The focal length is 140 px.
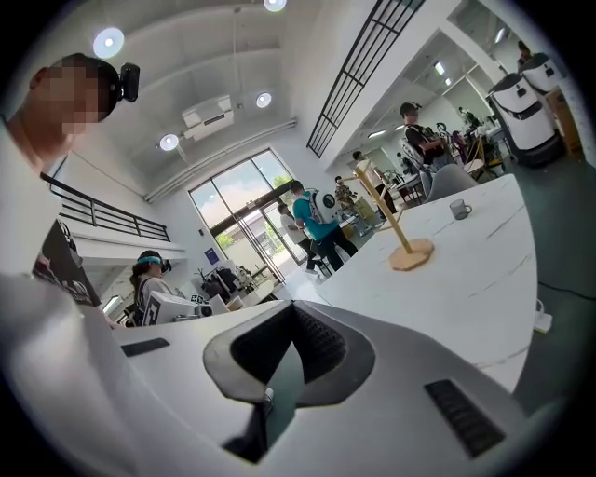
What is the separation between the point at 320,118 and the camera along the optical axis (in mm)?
3553

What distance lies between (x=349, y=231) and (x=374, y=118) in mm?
3239

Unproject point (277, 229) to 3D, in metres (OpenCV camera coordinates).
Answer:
(-0.611, -0.181, 4.520)

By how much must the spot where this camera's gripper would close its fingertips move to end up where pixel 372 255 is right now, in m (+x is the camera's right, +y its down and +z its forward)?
(0.345, 0.038, 0.469)

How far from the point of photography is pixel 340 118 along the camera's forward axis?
312.7 cm

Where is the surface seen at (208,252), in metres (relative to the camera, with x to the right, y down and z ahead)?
(-2.571, 0.520, 3.722)

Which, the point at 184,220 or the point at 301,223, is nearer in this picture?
the point at 301,223

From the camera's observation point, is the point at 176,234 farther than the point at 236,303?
Yes

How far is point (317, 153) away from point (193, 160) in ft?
13.75

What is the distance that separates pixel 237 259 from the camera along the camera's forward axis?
407.7 centimetres

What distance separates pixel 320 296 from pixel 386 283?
28.5 centimetres

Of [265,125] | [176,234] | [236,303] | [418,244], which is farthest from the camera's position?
[265,125]

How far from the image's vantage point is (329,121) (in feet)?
11.29

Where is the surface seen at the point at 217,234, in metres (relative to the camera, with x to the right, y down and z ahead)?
(-2.419, -0.028, 4.016)

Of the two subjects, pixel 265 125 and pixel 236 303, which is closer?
pixel 236 303

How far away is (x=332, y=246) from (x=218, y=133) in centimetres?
498.3

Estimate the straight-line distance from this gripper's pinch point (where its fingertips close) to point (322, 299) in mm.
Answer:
501

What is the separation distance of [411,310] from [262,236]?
14.300 ft

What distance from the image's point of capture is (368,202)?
4.54m

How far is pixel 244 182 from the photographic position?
4415 millimetres

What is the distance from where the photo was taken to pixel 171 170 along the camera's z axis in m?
3.26

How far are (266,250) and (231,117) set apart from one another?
4.18m

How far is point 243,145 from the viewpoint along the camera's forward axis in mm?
4045

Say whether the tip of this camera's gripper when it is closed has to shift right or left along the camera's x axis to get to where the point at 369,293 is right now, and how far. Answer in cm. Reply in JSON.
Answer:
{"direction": "right", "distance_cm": 23.3}

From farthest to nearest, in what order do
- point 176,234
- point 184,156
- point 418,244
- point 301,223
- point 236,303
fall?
point 176,234 > point 184,156 > point 301,223 > point 236,303 > point 418,244

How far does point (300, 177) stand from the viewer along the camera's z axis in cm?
452.0

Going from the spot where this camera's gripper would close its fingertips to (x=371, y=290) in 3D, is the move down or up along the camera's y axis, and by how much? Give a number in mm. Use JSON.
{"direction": "down", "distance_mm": 121}
